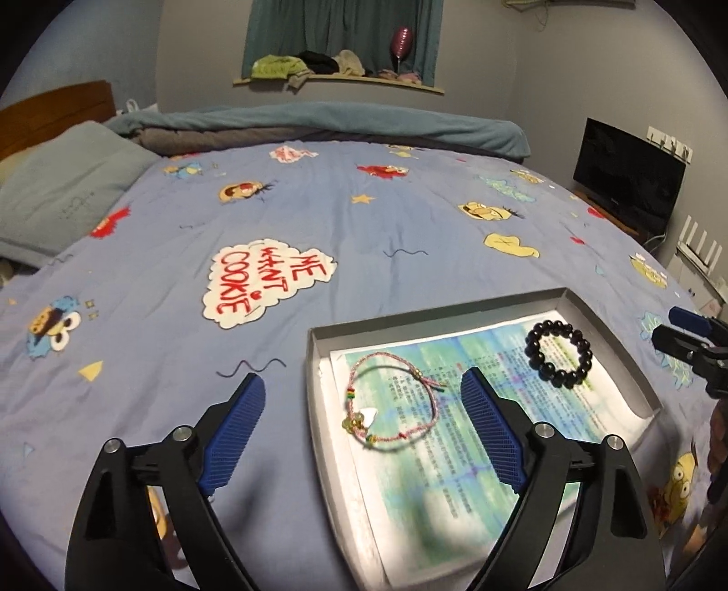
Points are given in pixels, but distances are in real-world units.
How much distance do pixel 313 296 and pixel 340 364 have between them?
0.09 meters

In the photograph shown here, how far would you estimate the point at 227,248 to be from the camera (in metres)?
0.34

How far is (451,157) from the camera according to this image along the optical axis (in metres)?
0.87

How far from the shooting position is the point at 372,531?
0.12 m

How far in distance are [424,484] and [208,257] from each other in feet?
1.12

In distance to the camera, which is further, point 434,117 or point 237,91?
point 237,91

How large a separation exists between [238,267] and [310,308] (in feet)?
0.37

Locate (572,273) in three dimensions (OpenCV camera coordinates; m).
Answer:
(0.328, -0.042, 0.350)

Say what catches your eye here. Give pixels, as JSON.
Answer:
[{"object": "thin pink cord bracelet", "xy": [390, 401]}]

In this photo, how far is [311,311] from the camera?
26.6cm

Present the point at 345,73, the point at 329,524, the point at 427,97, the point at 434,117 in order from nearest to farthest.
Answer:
1. the point at 329,524
2. the point at 434,117
3. the point at 345,73
4. the point at 427,97

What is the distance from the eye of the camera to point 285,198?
47.6cm

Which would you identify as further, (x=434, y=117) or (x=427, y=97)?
(x=427, y=97)

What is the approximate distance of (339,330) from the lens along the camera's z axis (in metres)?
0.22

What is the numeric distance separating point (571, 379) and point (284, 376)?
0.26m

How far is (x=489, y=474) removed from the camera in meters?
0.15

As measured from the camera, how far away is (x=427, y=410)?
194 mm

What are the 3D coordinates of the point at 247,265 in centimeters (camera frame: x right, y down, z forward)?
(-13.8, -4.1, 31.1)
